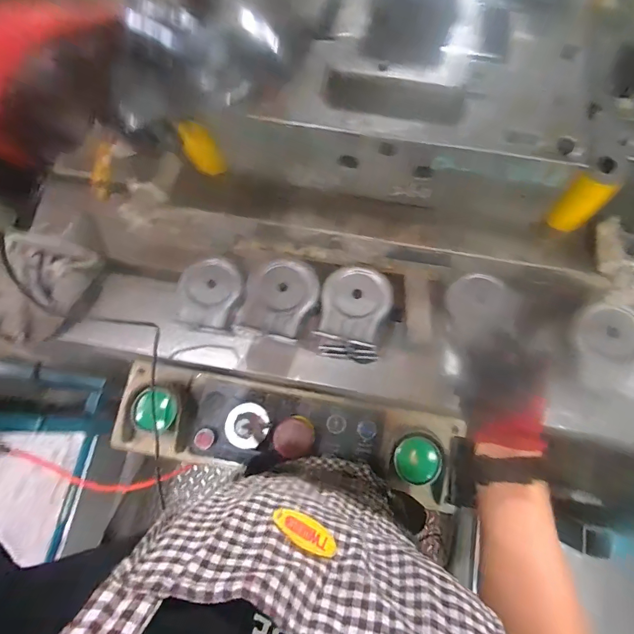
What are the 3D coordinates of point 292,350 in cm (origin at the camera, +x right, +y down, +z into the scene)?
(-3.4, 5.0, 59.1)

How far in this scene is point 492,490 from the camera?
0.355 meters

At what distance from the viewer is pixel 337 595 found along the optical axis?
0.235 m

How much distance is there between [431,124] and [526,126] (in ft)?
0.300

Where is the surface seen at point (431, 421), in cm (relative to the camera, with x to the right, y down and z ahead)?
(18.8, 16.8, 61.2)

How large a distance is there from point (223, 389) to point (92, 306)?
9.23 inches

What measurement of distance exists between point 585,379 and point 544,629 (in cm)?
33.1

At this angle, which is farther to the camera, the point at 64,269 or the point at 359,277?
the point at 64,269

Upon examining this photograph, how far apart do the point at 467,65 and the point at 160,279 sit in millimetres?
524

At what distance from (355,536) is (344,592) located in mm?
41

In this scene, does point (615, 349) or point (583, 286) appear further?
point (615, 349)

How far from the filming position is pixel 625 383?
0.470m

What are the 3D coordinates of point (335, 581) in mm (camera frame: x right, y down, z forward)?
(13, 164, 243)

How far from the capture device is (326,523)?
27.7 cm

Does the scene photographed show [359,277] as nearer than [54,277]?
Yes

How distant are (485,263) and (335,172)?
0.228 meters

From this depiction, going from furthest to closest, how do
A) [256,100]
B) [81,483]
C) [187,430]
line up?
[81,483], [187,430], [256,100]

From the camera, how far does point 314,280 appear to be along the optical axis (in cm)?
53.5

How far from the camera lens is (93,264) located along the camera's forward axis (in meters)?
0.626

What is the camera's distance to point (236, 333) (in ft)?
2.007

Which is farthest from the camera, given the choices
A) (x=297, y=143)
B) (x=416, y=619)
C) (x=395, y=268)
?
(x=395, y=268)

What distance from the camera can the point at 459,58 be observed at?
391 mm

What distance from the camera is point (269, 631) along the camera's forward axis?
20.6 centimetres
